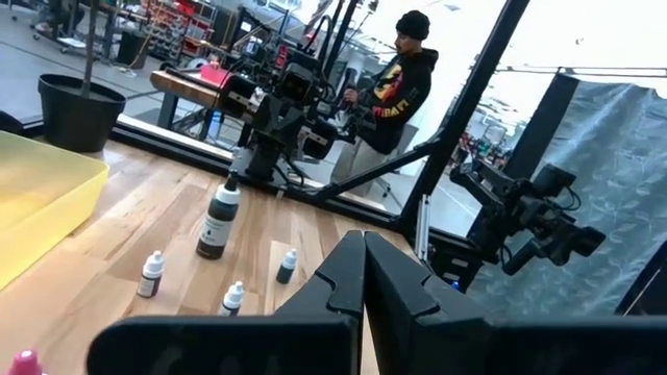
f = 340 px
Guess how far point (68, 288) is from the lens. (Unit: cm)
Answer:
approx. 30.5 centimetres
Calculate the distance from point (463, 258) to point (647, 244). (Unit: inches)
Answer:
approx. 63.5 inches
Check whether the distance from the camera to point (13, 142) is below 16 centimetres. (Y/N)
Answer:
N
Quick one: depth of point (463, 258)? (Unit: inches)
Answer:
approx. 37.4 inches
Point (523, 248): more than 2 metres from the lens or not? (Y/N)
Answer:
N
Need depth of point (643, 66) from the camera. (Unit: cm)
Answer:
approx. 257.4 centimetres
